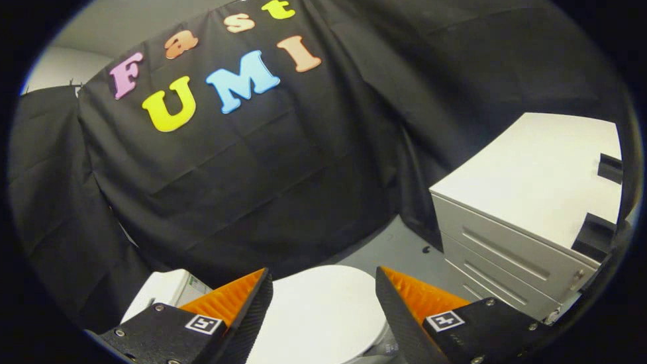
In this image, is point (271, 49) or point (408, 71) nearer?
point (408, 71)

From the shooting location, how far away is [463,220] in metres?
0.322

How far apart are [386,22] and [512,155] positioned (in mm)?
919

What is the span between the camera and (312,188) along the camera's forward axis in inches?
48.16

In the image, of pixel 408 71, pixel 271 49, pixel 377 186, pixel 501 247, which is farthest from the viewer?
pixel 377 186

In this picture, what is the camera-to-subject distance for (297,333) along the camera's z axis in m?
0.361

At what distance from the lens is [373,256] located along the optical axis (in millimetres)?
1180

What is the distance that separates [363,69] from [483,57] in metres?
0.638

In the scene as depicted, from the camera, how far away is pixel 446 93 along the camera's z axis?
2.408 ft

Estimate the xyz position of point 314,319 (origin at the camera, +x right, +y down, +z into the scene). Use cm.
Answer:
(-2.2, 34.5, 38.3)

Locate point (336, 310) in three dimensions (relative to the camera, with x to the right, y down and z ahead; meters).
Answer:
(0.025, 0.313, 0.387)

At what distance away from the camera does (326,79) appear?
1117mm

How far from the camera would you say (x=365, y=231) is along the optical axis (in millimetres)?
1376

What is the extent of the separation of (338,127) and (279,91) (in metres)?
0.405

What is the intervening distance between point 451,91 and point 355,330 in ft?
3.157

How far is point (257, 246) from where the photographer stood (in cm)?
119.4

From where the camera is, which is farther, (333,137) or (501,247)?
(333,137)
